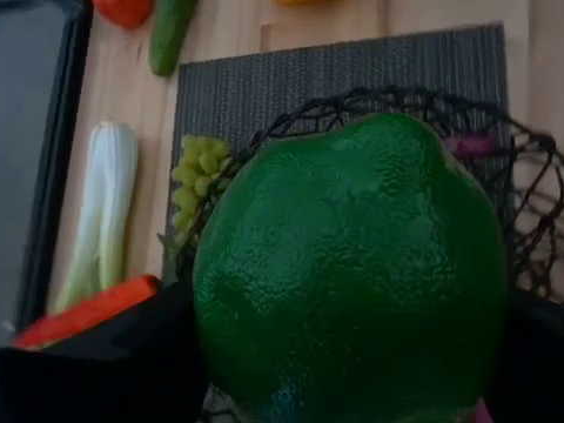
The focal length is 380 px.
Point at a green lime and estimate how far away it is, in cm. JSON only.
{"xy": [348, 270], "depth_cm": 6.4}
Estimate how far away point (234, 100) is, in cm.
43.2
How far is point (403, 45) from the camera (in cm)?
39.1
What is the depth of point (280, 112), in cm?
41.3
